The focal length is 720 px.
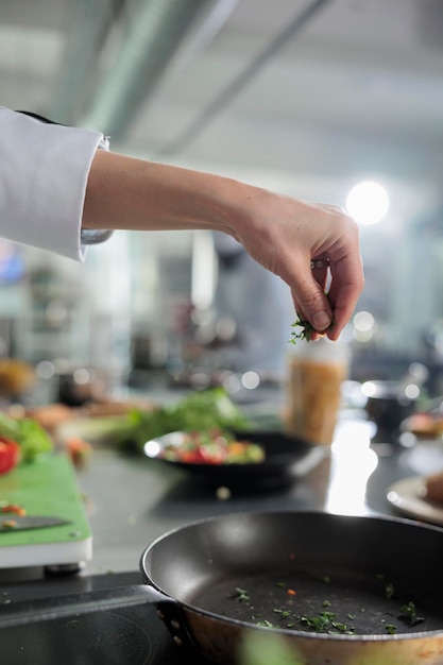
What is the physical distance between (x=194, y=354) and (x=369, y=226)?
6.20 metres

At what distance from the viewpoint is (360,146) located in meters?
7.68

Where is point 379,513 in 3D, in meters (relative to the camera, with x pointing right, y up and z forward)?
(0.29, -0.34, 1.33)

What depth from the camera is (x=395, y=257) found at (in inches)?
417

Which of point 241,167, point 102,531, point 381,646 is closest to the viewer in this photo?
point 381,646

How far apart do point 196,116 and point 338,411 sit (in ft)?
17.3

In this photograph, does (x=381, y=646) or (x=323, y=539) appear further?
(x=323, y=539)

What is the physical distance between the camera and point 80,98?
185 inches

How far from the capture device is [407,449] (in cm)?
200

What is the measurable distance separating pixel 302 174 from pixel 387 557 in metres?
7.61

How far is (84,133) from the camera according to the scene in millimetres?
834

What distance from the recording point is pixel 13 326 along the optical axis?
951cm

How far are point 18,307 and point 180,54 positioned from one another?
6.67 meters

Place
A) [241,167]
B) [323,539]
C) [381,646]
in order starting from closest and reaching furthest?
[381,646], [323,539], [241,167]

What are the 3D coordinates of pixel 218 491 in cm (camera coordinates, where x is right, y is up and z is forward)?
(-1, -33, 149)

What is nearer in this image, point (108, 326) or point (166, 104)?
point (166, 104)

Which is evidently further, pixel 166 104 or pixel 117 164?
pixel 166 104

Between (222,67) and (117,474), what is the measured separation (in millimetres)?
4259

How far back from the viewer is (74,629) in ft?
2.55

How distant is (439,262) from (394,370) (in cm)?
306

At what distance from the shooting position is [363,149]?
7742mm

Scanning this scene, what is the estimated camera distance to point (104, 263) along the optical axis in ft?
33.1

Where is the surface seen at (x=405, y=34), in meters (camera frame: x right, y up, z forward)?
(1.14, 1.85, 4.46)
